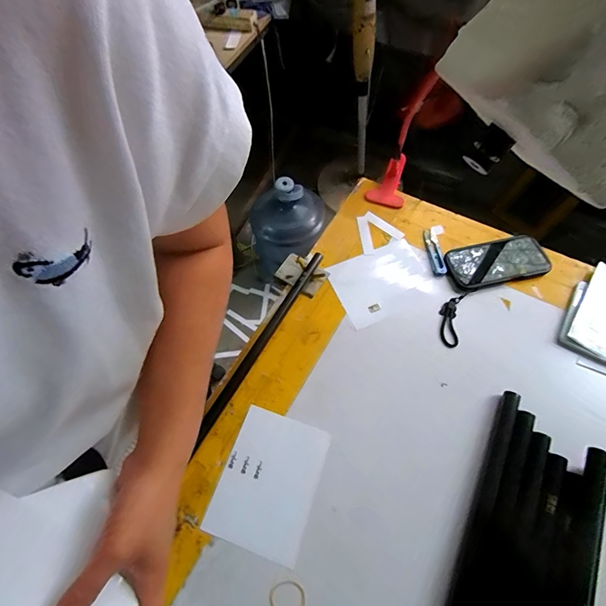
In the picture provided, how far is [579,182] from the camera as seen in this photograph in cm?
15.2

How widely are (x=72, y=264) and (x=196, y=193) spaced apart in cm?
8.5

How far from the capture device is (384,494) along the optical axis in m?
0.449

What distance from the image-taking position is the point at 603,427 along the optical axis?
0.476 metres

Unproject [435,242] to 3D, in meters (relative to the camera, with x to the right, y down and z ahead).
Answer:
(0.238, -0.109, 0.627)

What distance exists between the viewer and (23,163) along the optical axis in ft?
0.441

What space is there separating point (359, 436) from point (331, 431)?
4.0 centimetres

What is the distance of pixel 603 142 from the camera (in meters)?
0.138

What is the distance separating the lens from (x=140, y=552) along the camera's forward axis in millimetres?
253

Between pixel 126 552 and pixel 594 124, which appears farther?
pixel 126 552

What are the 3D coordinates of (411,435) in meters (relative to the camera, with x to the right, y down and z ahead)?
(0.151, 0.185, 0.485)

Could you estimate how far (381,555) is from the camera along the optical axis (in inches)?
16.35

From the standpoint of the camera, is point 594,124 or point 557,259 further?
point 557,259

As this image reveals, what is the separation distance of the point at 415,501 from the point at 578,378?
30.2 cm

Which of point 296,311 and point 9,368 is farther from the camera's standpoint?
point 296,311

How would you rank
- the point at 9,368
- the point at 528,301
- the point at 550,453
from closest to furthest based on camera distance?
the point at 9,368 → the point at 550,453 → the point at 528,301

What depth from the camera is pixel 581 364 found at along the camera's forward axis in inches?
20.39

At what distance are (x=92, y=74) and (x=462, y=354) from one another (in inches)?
21.53

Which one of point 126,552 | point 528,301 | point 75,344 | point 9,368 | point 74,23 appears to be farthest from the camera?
point 528,301

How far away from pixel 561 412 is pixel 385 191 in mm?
463

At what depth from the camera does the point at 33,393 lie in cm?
19.4

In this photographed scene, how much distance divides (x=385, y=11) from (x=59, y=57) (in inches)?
61.14

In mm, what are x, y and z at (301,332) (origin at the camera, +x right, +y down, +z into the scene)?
(-2, 47, 558)
